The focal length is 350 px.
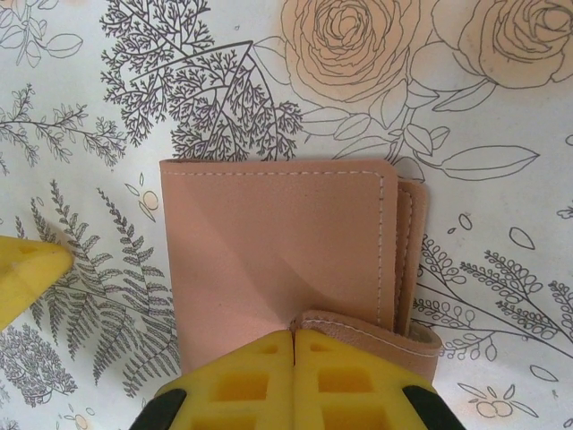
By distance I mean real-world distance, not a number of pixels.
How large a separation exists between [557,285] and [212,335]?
0.101 meters

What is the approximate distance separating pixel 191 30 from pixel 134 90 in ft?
0.102

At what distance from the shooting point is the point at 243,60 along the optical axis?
104 mm

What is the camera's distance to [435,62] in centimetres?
8.4

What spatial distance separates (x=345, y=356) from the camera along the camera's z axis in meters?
0.074

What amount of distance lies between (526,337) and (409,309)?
0.097ft

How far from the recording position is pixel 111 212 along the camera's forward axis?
5.59 inches

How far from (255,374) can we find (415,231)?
5.3 centimetres

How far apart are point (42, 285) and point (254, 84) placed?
0.131 metres

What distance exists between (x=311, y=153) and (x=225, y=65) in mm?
38

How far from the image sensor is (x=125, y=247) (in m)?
0.143

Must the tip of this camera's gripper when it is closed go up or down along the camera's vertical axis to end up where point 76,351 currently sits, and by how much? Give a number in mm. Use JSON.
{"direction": "down", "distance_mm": 34}

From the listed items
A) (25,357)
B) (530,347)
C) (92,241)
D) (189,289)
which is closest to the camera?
(530,347)

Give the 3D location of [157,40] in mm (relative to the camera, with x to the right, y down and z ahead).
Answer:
(-44, -58, 115)

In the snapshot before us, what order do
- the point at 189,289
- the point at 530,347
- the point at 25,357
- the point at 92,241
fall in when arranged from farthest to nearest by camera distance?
1. the point at 25,357
2. the point at 92,241
3. the point at 189,289
4. the point at 530,347

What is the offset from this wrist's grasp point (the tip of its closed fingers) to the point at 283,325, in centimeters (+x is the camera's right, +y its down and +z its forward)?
(-0.3, -0.2, 1.2)

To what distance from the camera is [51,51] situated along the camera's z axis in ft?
0.444

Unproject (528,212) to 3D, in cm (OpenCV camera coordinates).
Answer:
(5.8, 0.0, 8.4)

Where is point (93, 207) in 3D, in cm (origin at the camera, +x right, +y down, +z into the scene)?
(-8.2, -0.3, 14.5)

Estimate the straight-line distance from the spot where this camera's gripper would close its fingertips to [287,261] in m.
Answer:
0.023

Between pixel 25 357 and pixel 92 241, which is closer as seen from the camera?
pixel 92 241

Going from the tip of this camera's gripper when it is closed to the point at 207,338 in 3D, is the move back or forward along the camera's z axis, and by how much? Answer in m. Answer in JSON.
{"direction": "forward", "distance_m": 0.027}

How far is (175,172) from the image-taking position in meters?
0.110

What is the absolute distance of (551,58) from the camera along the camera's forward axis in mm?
75

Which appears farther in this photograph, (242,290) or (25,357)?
(25,357)

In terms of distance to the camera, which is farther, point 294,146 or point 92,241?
point 92,241

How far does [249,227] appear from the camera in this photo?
10.2 centimetres
